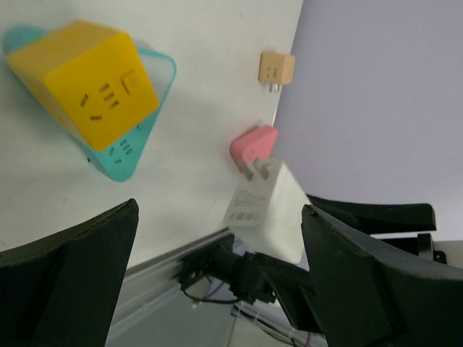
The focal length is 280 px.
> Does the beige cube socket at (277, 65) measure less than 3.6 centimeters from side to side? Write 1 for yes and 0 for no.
0
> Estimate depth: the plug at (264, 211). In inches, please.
about 6.6 inches
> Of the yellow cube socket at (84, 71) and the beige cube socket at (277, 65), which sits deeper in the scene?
the beige cube socket
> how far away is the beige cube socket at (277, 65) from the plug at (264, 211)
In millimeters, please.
about 458 millimeters
